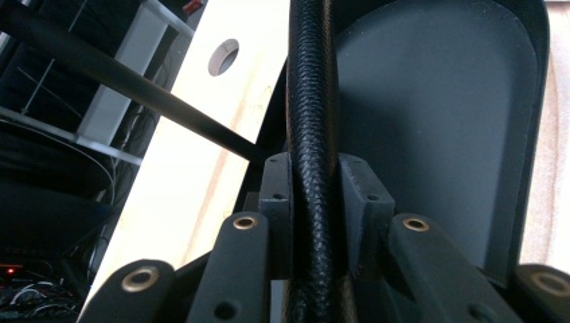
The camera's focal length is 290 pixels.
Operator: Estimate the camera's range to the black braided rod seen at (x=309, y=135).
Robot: 10.5 centimeters
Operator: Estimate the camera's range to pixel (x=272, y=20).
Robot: 30.8 centimeters
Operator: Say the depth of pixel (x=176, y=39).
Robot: 162.9 centimeters
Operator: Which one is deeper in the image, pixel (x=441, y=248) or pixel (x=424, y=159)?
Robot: pixel (x=424, y=159)
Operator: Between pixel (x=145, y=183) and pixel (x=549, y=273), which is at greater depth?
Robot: pixel (x=145, y=183)
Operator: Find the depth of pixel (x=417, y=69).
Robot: 19.3 centimeters
